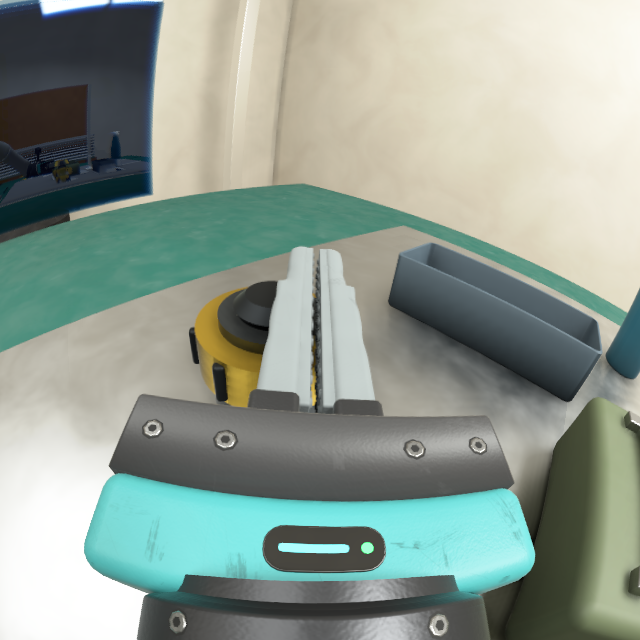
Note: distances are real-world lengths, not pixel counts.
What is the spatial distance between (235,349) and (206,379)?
2.6 centimetres

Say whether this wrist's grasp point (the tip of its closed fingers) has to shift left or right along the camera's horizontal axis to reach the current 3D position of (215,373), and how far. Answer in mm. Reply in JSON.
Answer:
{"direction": "left", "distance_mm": 43}

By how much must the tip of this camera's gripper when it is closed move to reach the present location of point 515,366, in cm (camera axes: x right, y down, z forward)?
(16.7, 6.9, 6.8)

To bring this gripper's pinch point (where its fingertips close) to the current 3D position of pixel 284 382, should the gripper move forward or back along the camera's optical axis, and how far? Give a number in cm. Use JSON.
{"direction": "back", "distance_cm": 8.2}

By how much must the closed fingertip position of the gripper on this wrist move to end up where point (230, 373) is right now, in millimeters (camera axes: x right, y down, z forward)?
(-36, 53, -31)

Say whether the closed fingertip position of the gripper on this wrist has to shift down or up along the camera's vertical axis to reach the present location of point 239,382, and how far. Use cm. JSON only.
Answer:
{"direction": "down", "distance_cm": 5.7}

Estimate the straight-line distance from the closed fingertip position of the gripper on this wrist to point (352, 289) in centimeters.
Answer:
4.4

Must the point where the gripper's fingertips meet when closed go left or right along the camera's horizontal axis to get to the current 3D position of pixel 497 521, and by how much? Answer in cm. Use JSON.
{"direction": "right", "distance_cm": 3.5}

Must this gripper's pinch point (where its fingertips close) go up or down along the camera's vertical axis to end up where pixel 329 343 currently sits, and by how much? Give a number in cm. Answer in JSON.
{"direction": "down", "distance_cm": 3.7}

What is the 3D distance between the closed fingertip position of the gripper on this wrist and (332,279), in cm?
3.6

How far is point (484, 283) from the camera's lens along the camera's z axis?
304 millimetres

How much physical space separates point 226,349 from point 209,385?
0.03 meters

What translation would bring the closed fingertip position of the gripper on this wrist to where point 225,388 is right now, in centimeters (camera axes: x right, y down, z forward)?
(-4.0, 6.1, -2.6)

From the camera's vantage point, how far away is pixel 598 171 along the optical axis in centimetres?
81.9

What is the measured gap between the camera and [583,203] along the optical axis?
0.91 metres

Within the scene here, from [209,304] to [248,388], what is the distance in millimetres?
60

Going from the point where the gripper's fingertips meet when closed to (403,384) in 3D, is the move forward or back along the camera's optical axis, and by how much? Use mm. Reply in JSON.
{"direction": "forward", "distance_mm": 48}

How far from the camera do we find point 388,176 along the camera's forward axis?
4.907 ft

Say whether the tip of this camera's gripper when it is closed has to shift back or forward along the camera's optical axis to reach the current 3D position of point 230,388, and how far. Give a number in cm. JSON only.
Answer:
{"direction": "back", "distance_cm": 2.6}

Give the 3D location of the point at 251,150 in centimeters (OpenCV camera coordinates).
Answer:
(-43.7, -108.2, 182.6)
